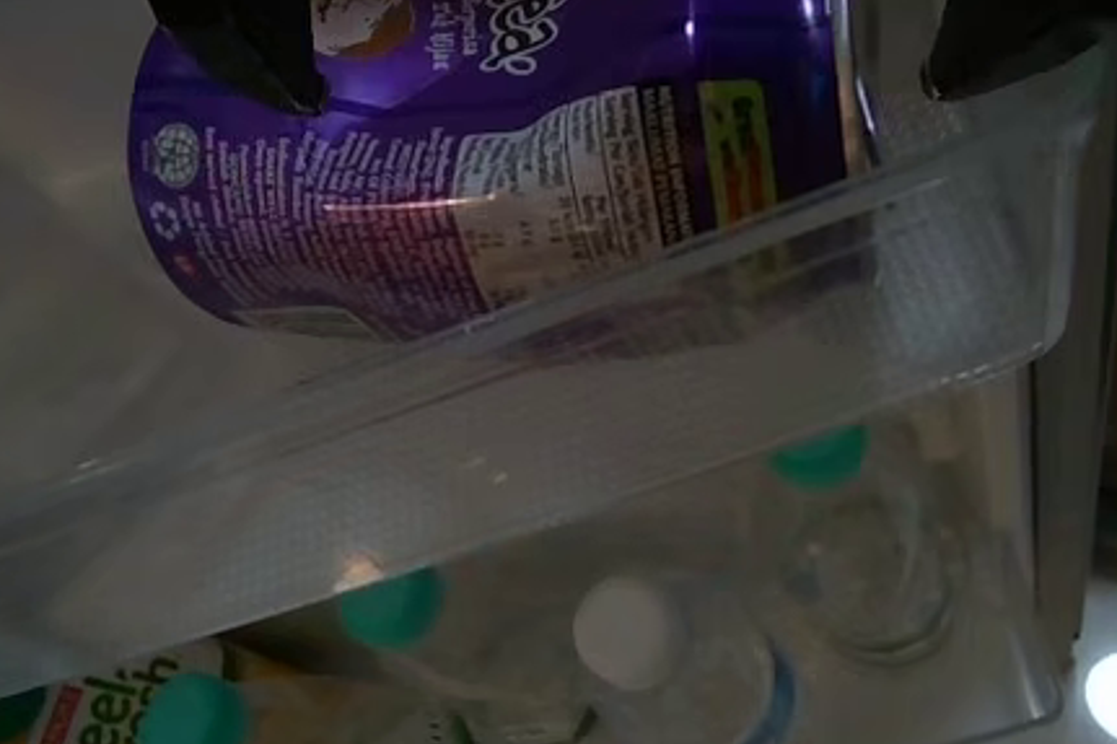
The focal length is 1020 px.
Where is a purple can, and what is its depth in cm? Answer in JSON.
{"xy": [594, 81], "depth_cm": 12.0}
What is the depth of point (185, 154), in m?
0.14
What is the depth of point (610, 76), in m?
0.12
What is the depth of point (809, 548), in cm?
29.1
